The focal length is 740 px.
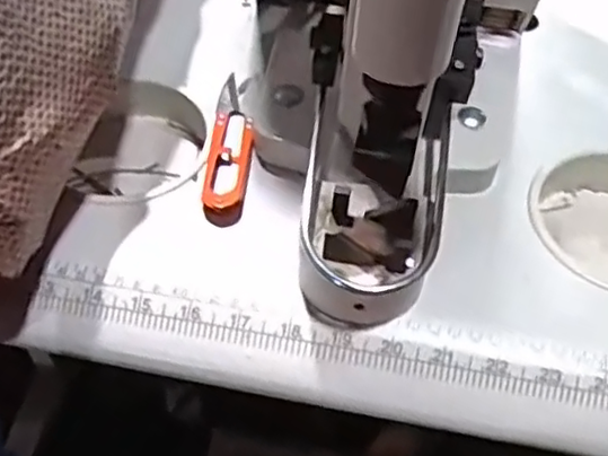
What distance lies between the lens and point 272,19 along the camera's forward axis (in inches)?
20.22

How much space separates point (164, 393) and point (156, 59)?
0.641m

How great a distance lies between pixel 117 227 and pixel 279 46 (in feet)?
0.527

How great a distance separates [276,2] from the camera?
52.3 cm

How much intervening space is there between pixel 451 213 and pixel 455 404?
10.5 cm

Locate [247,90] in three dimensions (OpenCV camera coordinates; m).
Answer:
(-0.036, -0.087, 0.466)

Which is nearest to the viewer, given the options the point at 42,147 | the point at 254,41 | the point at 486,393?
the point at 42,147

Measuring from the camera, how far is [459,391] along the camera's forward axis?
0.361 meters

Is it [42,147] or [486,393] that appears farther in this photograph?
[486,393]

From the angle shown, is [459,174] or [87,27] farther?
[459,174]

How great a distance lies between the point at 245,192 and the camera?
415mm

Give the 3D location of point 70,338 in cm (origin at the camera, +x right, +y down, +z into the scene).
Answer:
(-11.8, 5.6, 37.3)

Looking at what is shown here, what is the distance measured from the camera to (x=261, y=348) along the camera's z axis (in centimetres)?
36.6

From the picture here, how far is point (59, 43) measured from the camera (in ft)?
1.095

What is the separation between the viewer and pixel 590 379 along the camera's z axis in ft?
1.179

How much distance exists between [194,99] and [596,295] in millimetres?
259

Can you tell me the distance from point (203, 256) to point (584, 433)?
0.682 feet

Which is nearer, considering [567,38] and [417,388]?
[417,388]

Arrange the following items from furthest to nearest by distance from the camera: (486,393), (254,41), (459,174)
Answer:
(254,41)
(459,174)
(486,393)

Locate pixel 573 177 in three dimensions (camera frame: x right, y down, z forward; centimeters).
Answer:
(16.9, -3.2, 46.8)

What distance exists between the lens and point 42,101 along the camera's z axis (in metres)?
0.327

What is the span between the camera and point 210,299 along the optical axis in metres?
0.374

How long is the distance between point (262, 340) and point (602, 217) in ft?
0.752
